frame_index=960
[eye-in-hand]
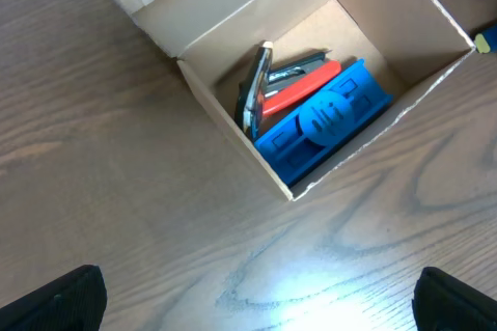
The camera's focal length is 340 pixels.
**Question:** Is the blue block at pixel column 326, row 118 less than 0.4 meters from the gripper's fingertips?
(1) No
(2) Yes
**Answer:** (2) Yes

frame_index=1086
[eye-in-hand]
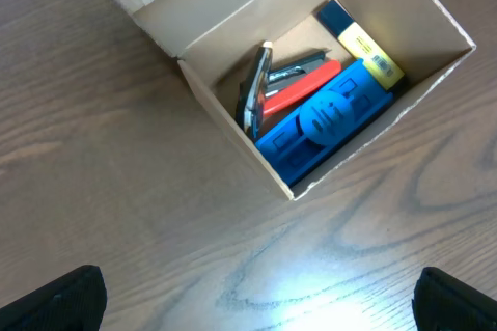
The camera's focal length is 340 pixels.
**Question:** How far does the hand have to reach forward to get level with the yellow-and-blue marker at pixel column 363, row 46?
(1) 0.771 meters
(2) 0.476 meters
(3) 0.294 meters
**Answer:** (3) 0.294 meters

